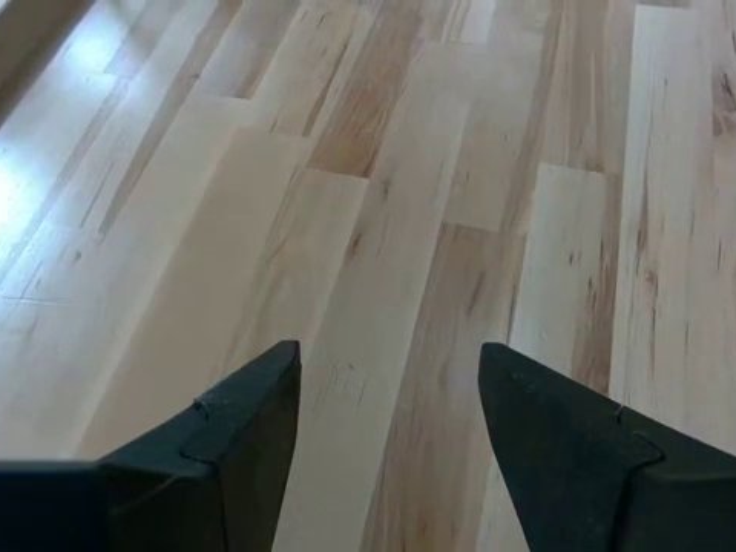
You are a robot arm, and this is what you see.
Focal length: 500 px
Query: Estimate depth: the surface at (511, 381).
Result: Approx. 3.5 in.
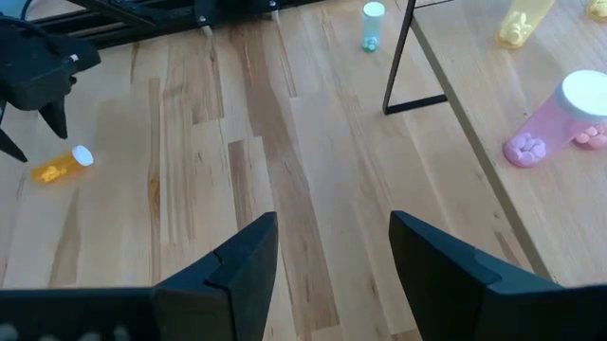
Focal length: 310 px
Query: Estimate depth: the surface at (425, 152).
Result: Approx. 14.3 in.
